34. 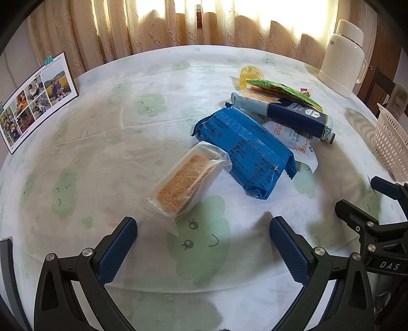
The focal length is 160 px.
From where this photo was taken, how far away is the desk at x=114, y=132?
17.1 centimeters.
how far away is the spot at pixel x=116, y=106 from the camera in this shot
20.7 centimeters.
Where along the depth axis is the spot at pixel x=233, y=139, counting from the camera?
12.9 centimeters.
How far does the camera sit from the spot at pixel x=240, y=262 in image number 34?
9.6 centimeters.
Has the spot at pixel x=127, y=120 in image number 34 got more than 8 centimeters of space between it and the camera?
Yes.
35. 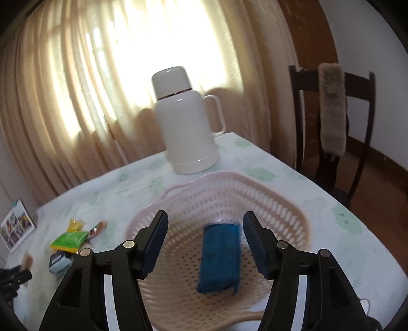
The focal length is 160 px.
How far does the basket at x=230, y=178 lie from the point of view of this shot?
20.5 centimeters.
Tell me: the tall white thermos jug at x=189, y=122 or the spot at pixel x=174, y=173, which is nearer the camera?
The tall white thermos jug at x=189, y=122.
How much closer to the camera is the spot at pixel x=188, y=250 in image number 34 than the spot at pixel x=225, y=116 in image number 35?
86.6 centimeters.
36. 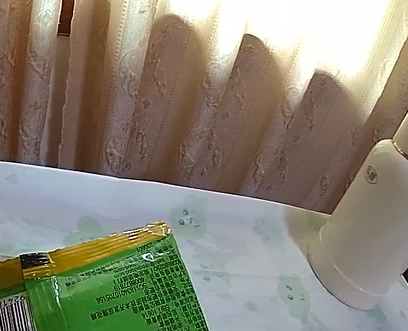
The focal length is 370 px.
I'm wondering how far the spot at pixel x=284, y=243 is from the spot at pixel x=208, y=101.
45.4 centimeters.
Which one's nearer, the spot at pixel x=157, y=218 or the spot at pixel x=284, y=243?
The spot at pixel x=157, y=218.
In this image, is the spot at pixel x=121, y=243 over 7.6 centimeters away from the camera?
Yes.
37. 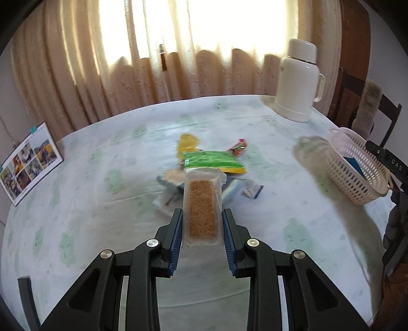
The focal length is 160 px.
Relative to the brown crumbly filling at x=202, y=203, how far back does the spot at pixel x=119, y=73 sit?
53.7 centimeters.
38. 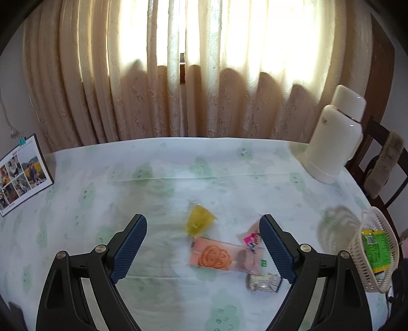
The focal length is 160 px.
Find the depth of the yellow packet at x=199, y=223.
22.1 centimeters.
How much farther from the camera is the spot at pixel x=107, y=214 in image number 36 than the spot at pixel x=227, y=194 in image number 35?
16.2 centimeters.
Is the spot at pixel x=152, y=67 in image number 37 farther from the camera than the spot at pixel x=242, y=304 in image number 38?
Yes.
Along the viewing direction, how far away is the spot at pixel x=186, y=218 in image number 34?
11.4 centimeters.
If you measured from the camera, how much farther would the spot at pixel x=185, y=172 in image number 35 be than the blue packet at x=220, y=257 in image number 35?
21.5 centimeters.
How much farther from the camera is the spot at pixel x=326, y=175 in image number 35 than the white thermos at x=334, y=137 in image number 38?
32.0 centimeters.
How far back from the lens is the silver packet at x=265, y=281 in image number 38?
16.4 centimeters.
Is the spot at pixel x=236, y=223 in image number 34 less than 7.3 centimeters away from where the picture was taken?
No.
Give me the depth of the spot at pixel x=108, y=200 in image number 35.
36.2 centimeters.
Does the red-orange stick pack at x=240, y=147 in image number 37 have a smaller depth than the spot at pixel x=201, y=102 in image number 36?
Yes.
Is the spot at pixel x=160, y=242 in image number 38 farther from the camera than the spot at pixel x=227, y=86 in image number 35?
No.
